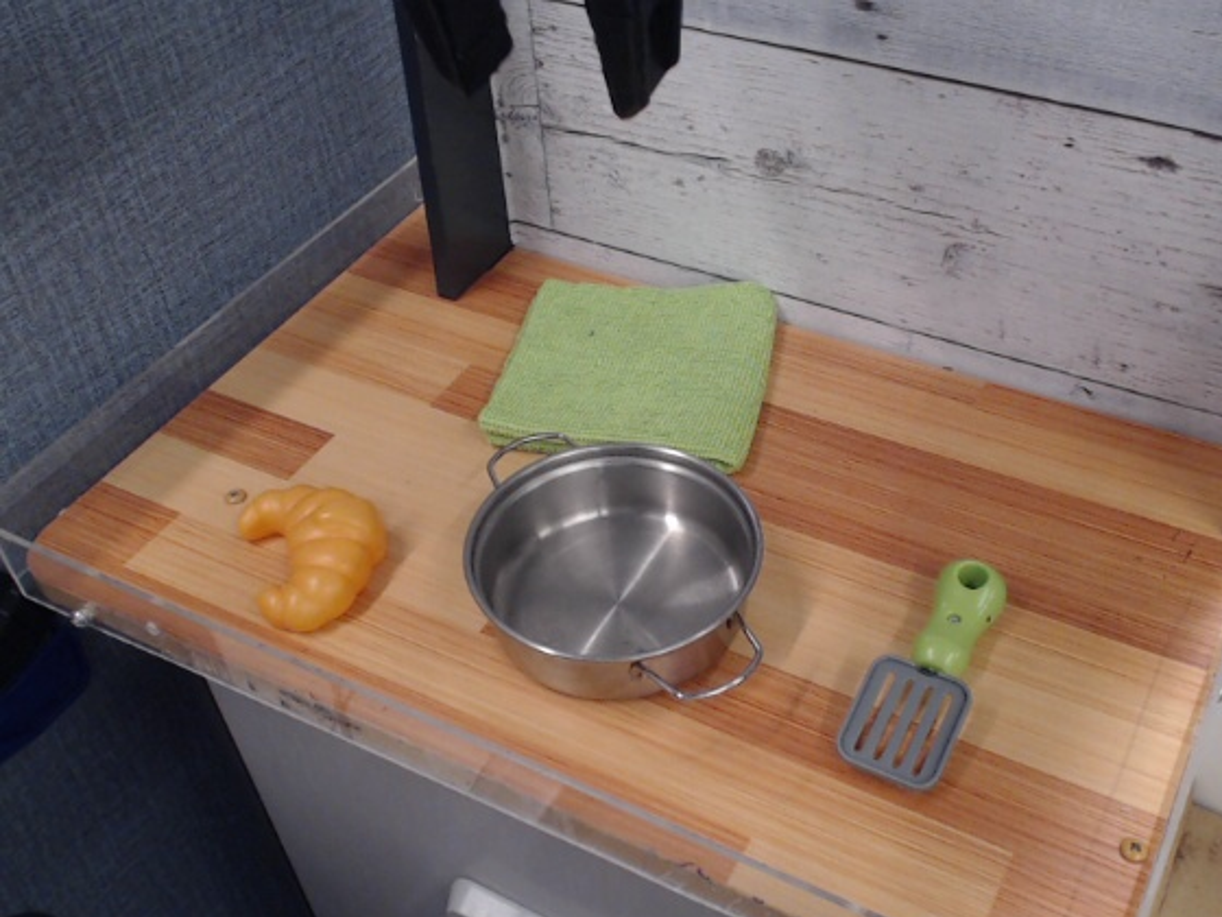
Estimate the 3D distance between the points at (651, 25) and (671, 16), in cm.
0.6
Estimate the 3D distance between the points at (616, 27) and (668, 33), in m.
0.029
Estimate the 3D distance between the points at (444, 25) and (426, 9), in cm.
0.7
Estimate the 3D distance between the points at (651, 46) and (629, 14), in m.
0.028
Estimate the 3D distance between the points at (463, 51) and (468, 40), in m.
0.004
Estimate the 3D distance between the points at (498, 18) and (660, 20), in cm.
6.0
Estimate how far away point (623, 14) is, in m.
0.347
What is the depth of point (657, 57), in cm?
38.0
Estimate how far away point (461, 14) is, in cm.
39.0
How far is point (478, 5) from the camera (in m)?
0.395
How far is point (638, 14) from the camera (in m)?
0.349
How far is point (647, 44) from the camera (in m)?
0.373
